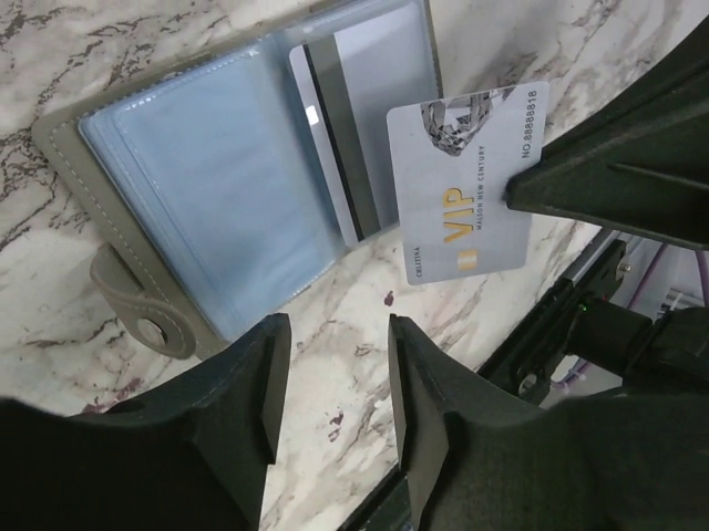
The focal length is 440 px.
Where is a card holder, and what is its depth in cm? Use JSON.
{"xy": [193, 163], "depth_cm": 14.1}
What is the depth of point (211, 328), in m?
0.17
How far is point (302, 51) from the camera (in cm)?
15.1
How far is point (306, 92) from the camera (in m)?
0.16
